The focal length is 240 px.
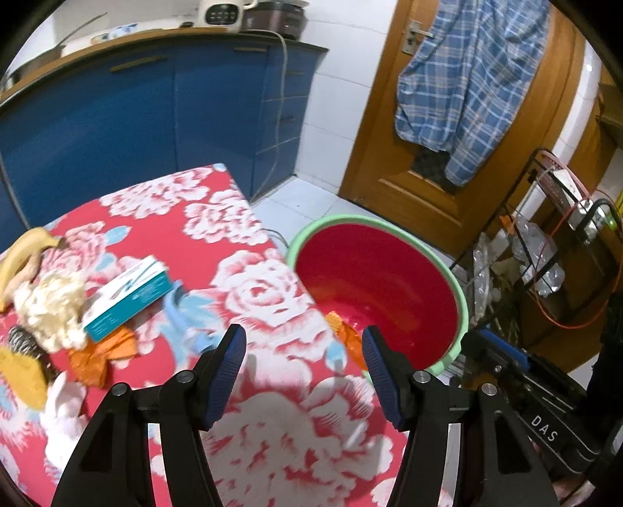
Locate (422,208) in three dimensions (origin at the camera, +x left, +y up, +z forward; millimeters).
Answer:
(-587, 293, 1091)

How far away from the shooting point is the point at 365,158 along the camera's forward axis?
1070 millimetres

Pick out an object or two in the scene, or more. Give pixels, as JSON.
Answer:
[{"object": "blue kitchen cabinets", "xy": [117, 129]}, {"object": "blue checked shirt", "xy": [467, 74]}]

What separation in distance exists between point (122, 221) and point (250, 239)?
0.178 metres

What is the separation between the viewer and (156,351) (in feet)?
0.528

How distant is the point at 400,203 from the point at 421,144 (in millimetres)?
353

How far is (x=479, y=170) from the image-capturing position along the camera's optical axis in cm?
80.5

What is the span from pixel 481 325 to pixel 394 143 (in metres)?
0.850

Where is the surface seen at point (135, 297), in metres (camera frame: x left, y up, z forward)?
(0.135, -0.024, 0.155)

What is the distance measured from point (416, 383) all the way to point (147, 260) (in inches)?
8.93

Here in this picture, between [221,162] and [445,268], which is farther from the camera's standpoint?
[221,162]

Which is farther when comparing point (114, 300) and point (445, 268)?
point (445, 268)

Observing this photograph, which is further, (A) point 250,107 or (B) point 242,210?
(A) point 250,107

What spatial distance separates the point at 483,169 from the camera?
788mm

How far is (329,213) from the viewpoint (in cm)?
120.3

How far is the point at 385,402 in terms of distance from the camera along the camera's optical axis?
7.7 cm

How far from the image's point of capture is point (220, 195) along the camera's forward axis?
299 millimetres

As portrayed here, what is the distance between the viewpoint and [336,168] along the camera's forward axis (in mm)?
1220
